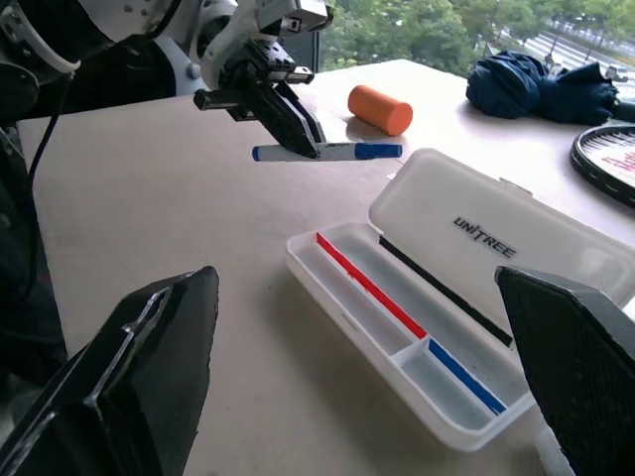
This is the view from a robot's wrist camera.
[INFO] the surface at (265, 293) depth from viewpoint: 29.8 centimeters
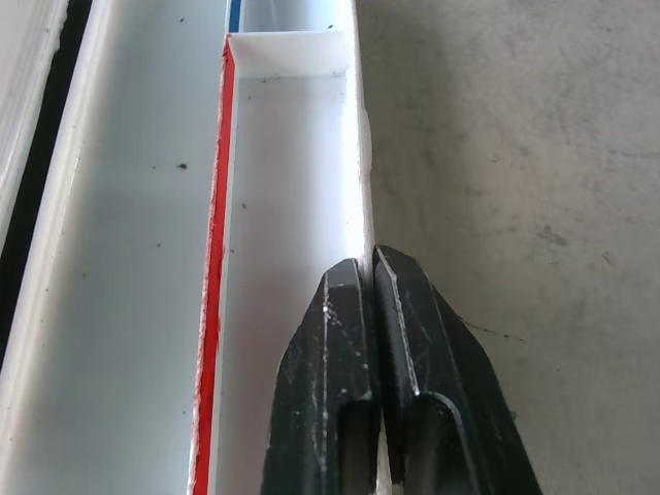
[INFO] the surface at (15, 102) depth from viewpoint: 11.5 centimeters
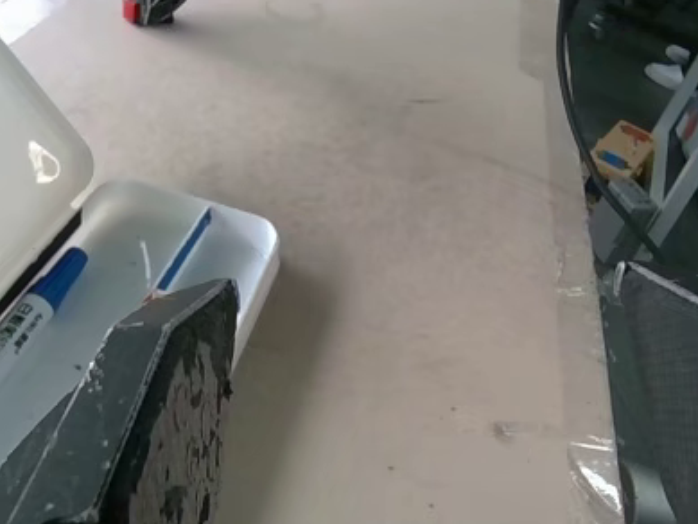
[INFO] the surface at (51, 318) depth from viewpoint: 26.7 centimeters
